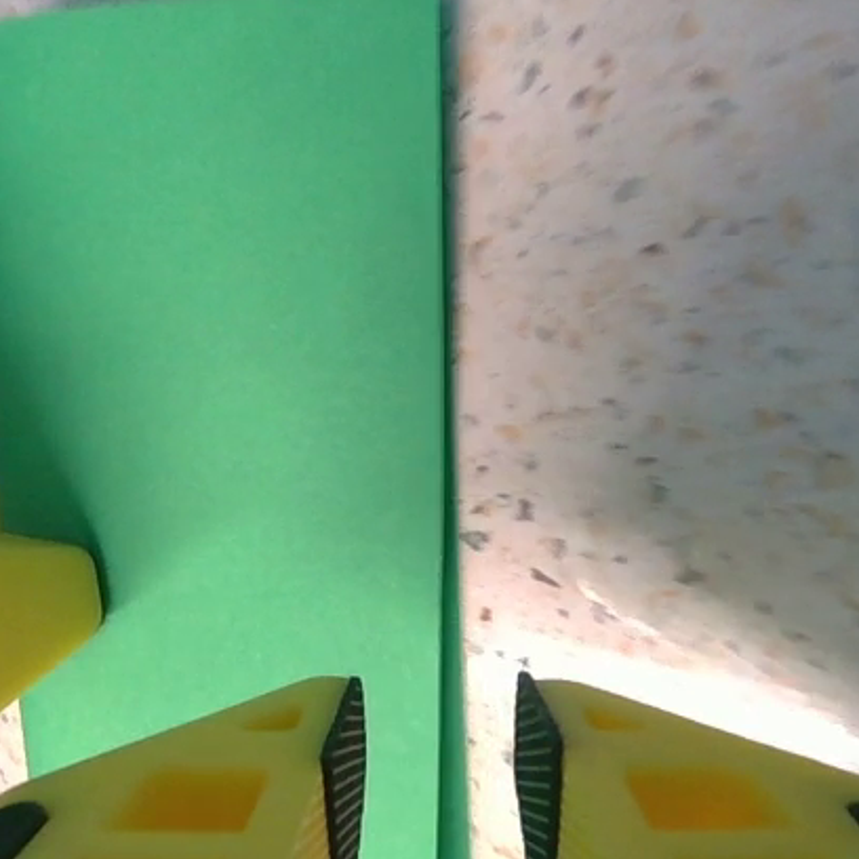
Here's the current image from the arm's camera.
Query: From the wrist camera's point of view, how high or low is the green sheet @ <207, 182> relative to the gripper's aim? Reply in plain English.
Result: Go 0.048 metres up.
Query: Sideways adjustment for the green sheet @ <207, 182>? Reply in plain English.
Result: Around 0.036 metres to the left.
Query: Along the gripper's axis, how far is the green sheet @ <207, 182> ahead of the jaws? Reply in plain English.
Result: Close to 0.062 metres.
